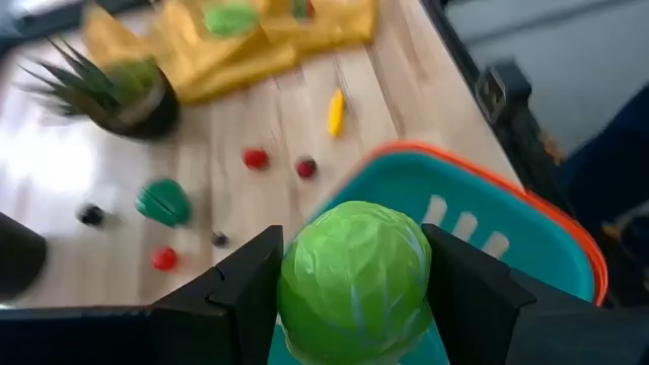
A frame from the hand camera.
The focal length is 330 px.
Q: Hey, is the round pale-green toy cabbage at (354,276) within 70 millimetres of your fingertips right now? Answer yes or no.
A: yes
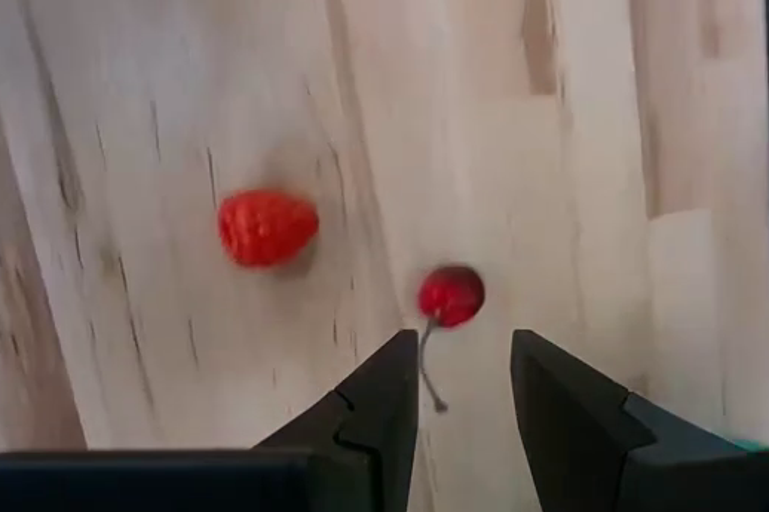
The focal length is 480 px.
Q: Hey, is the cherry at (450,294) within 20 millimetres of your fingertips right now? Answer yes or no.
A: no
